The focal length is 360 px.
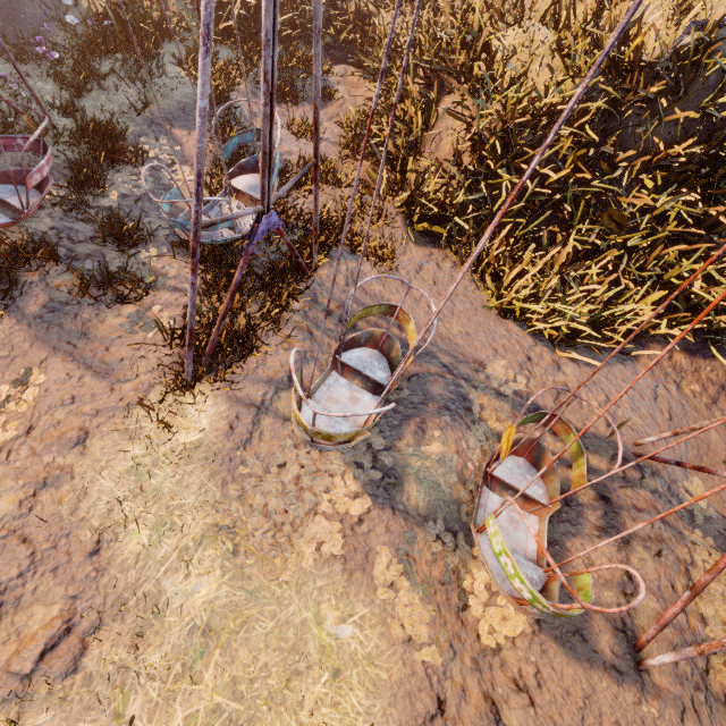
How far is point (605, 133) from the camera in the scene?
734 cm

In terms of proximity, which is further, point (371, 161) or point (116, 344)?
point (371, 161)

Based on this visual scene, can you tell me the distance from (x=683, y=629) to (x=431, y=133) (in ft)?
31.7

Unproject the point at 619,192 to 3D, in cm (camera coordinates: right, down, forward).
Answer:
(491, -326, 694)

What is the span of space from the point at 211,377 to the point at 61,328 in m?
2.12

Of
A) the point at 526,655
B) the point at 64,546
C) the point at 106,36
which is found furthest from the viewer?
the point at 106,36

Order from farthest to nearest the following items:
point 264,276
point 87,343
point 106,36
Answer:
1. point 106,36
2. point 264,276
3. point 87,343

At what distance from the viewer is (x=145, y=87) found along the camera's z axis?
852cm

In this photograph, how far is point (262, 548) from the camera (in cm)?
388

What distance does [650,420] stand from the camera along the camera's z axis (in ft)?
20.6

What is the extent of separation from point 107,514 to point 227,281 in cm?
353

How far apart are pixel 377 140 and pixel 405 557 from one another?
8.95 meters

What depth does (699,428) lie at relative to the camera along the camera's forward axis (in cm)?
480

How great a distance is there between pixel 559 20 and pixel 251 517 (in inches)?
491

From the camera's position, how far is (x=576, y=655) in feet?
13.0

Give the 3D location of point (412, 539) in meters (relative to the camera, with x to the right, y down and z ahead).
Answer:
(0.58, 2.07, 4.26)

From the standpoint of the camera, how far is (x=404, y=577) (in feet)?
12.9

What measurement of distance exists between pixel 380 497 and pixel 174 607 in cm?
236

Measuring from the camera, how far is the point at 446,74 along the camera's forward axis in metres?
8.66

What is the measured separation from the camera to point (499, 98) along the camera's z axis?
7.01m

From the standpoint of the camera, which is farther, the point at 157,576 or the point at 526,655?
the point at 526,655

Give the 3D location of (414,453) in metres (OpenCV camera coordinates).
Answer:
(0.70, 1.22, 4.91)
